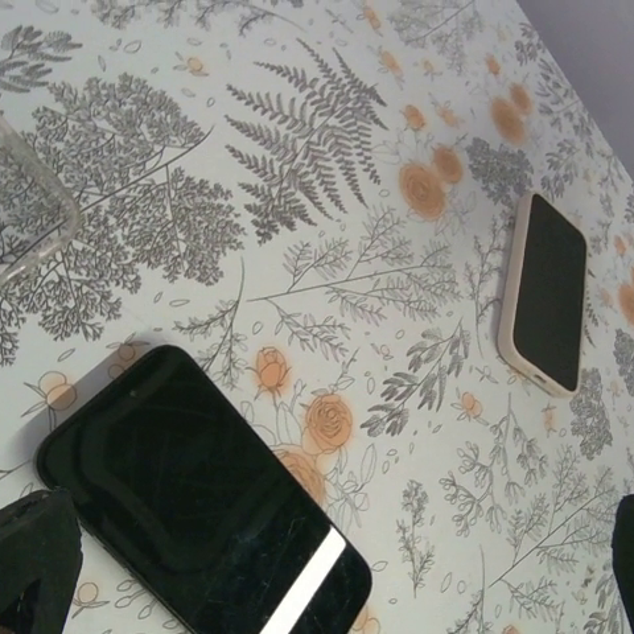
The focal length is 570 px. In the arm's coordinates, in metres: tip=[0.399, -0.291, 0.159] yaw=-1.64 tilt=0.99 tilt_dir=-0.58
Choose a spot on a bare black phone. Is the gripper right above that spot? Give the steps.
Bare black phone: at (197, 490)
Going straight down, the gripper lands at: (113, 535)
Error right in the image ≈ 0.030 m
Error up in the image ≈ 0.017 m
Image right, in the arm's axes = (cos(yaw), sin(yaw)) = (cos(-1.64), sin(-1.64)) = (-0.069, -0.998)
Image up, in the arm's axes = (-sin(yaw), cos(yaw)) = (0.998, -0.069)
Move = error right × image right + error up × image up = 0.030 × (-0.069, -0.998) + 0.017 × (0.998, -0.069) = (0.015, -0.031) m
Goal = tip + move = (0.399, -0.291) + (0.015, -0.031) = (0.414, -0.322) m
Distance to move = √(0.015² + (-0.031)²) = 0.034 m
Lined up (within 0.02 m)? 0.034 ≥ 0.02, so no
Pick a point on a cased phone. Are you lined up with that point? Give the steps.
Cased phone: at (547, 291)
Going straight down, the gripper lands at: (113, 535)
Error right in the image ≈ 0.277 m
Error up in the image ≈ 0.164 m
Image right, in the arm's axes = (cos(yaw), sin(yaw)) = (cos(-1.64), sin(-1.64)) = (-0.069, -0.998)
Image up, in the arm's axes = (-sin(yaw), cos(yaw)) = (0.998, -0.069)
Move = error right × image right + error up × image up = 0.277 × (-0.069, -0.998) + 0.164 × (0.998, -0.069) = (0.145, -0.288) m
Goal = tip + move = (0.399, -0.291) + (0.145, -0.288) = (0.544, -0.579) m
Distance to move = √(0.145² + (-0.288)²) = 0.322 m
Lined up (within 0.02 m)? 0.322 ≥ 0.02, so no
